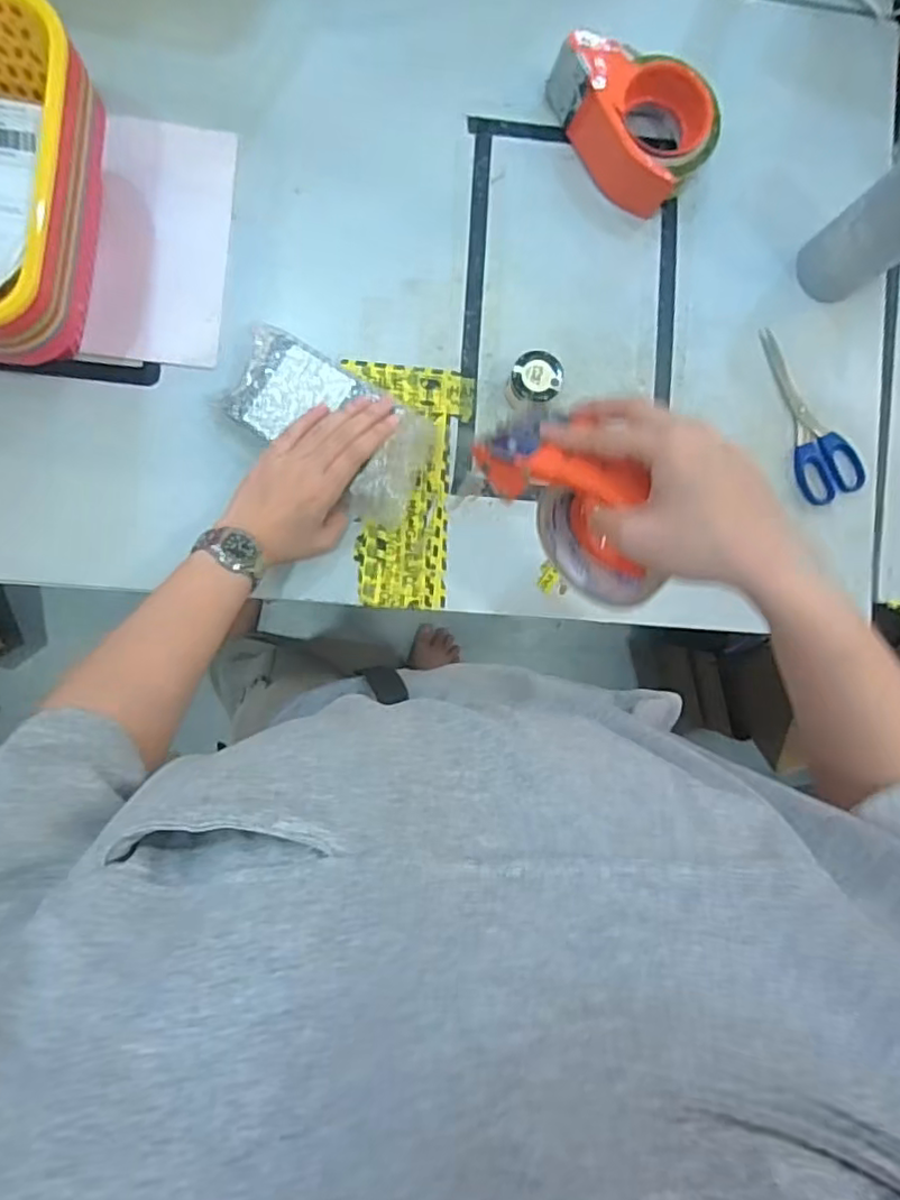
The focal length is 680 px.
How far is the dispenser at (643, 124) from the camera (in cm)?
59.5
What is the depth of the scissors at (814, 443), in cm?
63.5
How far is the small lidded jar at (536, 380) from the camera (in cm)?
59.4
